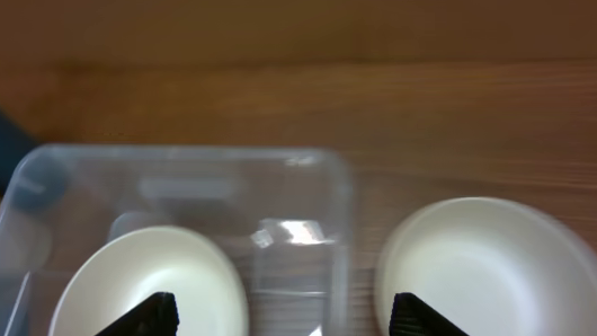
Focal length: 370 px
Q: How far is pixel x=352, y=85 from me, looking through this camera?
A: Approximately 45.5 cm
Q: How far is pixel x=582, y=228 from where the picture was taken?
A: Approximately 35.9 cm
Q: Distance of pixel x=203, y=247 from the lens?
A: Approximately 31.1 cm
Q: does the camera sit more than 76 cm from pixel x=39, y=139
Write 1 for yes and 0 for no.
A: 0
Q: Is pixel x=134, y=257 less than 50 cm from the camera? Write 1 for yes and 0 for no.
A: 1
